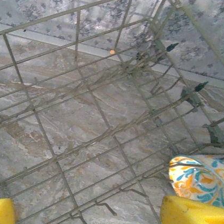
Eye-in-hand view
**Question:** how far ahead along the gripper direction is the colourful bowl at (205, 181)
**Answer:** Approx. 19.9 cm.

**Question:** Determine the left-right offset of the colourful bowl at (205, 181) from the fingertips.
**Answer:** Right 19.6 cm.

